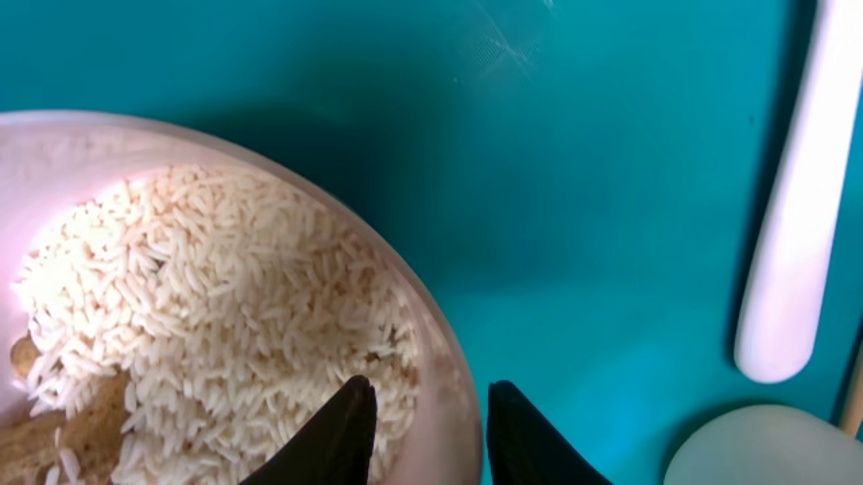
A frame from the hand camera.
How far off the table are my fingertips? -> 1.3 inches
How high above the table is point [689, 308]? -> 0.0 inches
